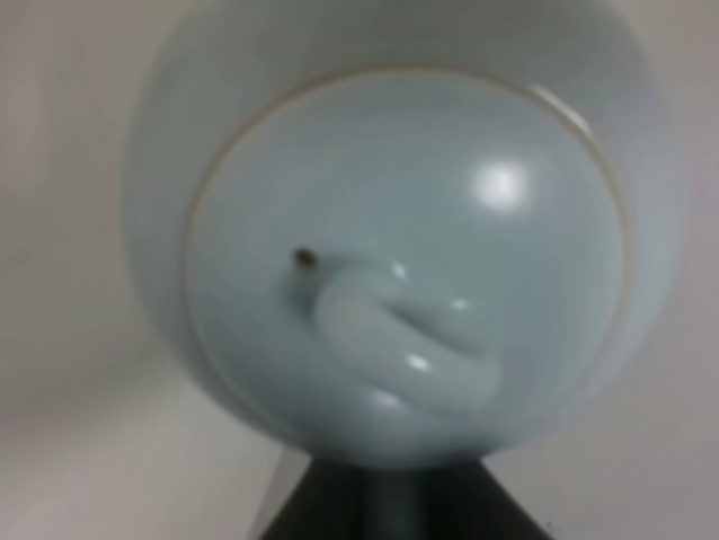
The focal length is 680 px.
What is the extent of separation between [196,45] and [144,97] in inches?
0.67

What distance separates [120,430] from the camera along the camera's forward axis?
0.201 metres

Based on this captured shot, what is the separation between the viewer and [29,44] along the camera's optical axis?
0.124 metres

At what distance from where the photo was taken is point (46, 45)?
0.415 feet

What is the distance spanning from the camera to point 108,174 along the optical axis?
15.3cm

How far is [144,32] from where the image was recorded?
5.62 inches

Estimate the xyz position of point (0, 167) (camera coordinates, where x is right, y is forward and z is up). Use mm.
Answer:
(-67, 130, 19)

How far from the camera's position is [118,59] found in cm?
14.1

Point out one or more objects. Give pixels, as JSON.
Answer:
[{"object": "teapot", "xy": [405, 248]}]

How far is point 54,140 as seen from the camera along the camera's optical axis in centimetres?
13.7

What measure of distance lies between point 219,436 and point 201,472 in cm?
1.6

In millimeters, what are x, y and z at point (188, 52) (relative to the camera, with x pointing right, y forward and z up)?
(-38, 156, 49)

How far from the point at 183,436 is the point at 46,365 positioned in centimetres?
7.7

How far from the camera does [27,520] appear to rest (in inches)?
7.28

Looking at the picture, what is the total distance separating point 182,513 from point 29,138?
0.170 meters

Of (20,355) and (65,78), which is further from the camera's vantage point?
(20,355)

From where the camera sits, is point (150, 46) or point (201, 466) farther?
point (201, 466)

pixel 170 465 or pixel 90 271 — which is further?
pixel 170 465
